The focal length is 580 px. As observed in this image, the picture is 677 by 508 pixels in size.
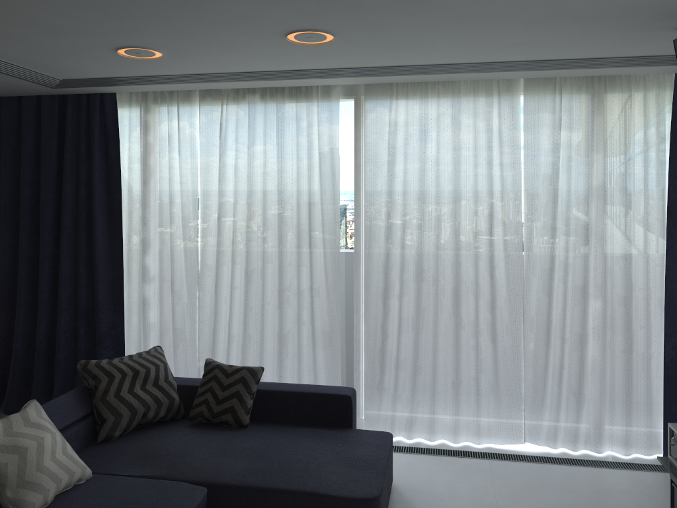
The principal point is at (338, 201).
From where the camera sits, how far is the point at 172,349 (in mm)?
4560

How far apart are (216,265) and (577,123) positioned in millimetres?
2797

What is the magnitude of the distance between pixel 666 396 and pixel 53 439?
3.71m

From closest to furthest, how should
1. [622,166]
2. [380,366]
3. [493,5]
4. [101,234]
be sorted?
[493,5] → [622,166] → [380,366] → [101,234]

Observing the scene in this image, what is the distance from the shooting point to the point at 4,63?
3.58 metres

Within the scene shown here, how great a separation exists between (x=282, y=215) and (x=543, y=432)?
2.37 m

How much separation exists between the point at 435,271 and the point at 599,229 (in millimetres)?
1141

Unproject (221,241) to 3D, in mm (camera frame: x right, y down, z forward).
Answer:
(-890, 302, 4428)

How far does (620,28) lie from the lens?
113 inches

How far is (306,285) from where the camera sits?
439 cm

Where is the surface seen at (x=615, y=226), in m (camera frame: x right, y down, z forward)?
(1.89, 0.17, 3.97)

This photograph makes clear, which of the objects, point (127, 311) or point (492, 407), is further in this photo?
point (127, 311)

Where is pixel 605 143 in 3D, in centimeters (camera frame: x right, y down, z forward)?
(180, -39, 394)

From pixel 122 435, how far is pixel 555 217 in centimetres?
306

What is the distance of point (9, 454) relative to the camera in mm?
2570

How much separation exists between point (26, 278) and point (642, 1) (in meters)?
4.60

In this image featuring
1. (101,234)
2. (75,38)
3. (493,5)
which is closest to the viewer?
(493,5)

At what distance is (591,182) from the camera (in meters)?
3.93

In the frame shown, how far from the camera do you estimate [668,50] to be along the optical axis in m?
3.27

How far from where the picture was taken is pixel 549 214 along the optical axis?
3990 millimetres

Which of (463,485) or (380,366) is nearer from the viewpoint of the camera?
(463,485)

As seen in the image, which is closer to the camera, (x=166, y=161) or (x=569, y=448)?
(x=569, y=448)

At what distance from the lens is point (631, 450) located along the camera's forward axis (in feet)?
12.8
